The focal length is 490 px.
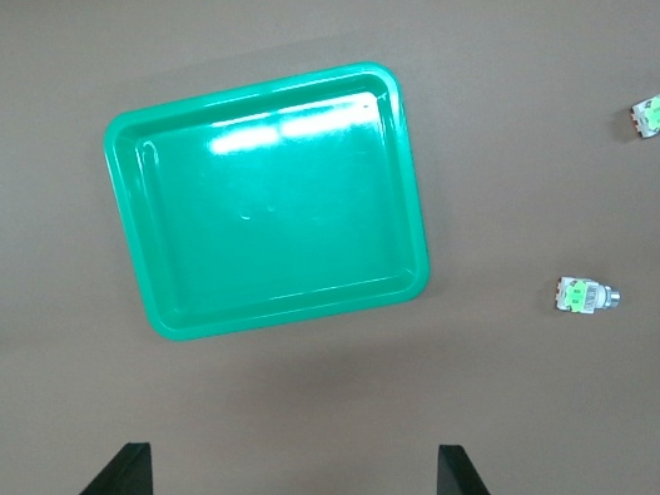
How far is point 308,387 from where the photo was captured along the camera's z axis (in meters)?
0.596

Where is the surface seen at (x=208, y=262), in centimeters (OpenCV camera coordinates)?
(-14.6, 1.8, 58.2)

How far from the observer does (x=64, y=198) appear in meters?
0.578

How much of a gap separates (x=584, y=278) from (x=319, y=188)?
0.328 metres

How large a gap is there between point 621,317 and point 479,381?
18.5cm

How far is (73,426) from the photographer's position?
61.3cm

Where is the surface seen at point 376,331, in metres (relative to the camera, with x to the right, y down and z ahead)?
(0.056, 0.102, 0.585)

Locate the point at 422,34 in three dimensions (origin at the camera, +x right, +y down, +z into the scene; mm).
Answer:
(102, -233, 543)

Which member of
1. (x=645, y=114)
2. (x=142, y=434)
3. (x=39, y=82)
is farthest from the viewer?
(x=142, y=434)

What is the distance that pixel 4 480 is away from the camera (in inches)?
24.64

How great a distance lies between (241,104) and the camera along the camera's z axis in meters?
0.542

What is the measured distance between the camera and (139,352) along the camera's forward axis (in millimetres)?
598

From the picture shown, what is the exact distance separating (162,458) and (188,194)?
0.342 m

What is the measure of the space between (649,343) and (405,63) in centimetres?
44.0

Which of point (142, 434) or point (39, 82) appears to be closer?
point (39, 82)

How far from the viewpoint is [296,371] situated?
1.949ft

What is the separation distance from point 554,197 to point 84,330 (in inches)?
23.13

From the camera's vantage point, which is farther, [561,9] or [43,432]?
[43,432]

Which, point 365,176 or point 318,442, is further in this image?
point 318,442

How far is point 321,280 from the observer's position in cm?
57.9

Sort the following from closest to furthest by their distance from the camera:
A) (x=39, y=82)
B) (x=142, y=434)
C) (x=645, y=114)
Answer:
(x=645, y=114), (x=39, y=82), (x=142, y=434)

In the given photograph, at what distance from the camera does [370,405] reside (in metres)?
0.596

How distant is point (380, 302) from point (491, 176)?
19.2 cm
